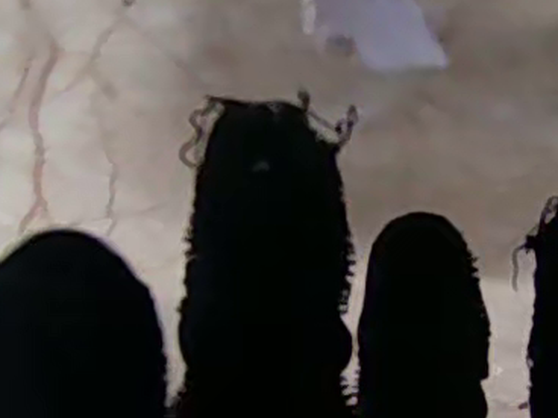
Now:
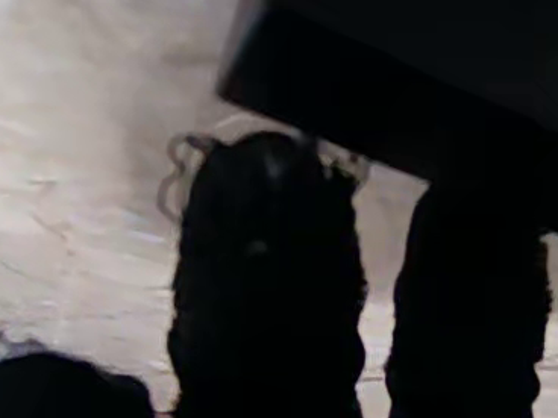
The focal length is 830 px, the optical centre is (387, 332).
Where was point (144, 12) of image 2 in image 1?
[462, 123]
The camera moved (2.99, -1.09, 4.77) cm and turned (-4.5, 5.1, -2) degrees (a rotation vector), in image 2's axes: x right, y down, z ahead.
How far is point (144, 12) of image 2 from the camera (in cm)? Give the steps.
In image 1: (462, 123)
Lens distortion: small
With the camera's turn undone = (462, 123) rotated by (4.5, -5.1, 2) degrees = (397, 55)
Disparity in x = 397 - 144 = 253 px
Pixels from centre = 397 - 387 = 10 px
Depth = (focal length * move right - pixels from centre * move ahead) / disparity = (830 * 2.99 - 10 * 4.77) / 253 = (2481.7 - 47.7) / 253 = 2434 / 253 = 9.6 cm
